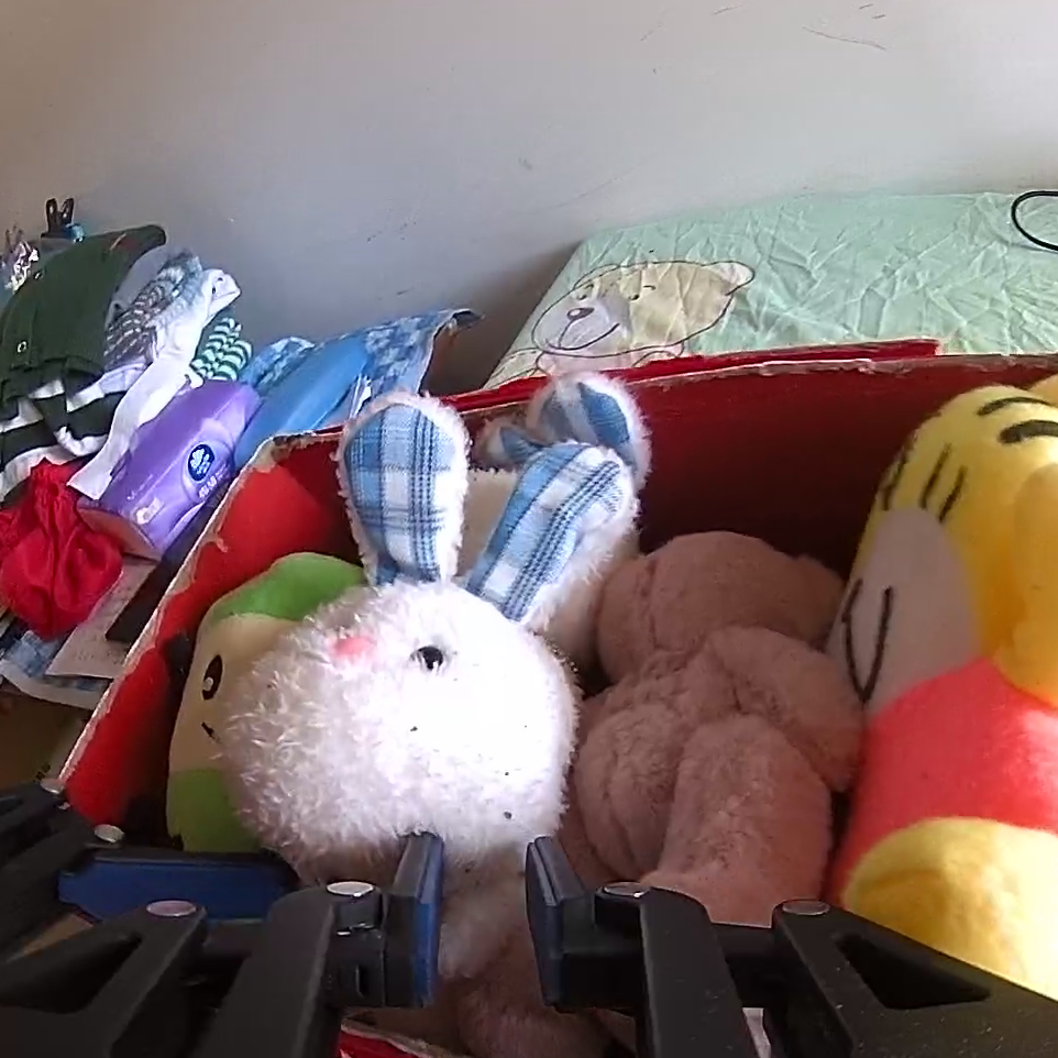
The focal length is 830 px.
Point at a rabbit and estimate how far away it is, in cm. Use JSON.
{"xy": [417, 703], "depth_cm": 16.3}
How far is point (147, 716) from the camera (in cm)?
25.9
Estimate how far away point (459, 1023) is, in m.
0.168
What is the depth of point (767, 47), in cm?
44.1
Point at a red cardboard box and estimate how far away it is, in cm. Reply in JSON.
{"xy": [778, 450], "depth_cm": 22.9}
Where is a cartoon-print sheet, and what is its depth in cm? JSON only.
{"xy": [796, 280], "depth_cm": 46.6}
